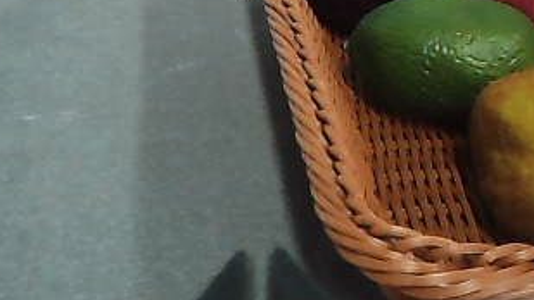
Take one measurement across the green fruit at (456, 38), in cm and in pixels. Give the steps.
Actual size ≈ 7.0 cm
Opposite edges: (368, 97), (508, 5)
Size in pixels = sqrt((508 - 368)^2 + (97 - 5)^2) = 168 px
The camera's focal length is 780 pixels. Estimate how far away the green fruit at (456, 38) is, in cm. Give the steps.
Distance from the camera = focal length * actual size / size in pixels = 780 * 7.0 / 168 = 32.5 cm
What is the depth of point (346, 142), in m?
0.26
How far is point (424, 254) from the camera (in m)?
0.21
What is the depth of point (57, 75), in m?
0.40
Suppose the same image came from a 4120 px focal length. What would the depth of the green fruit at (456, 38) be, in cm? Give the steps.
Distance from the camera = focal length * actual size / size in pixels = 4120 * 7.0 / 168 = 171.7 cm
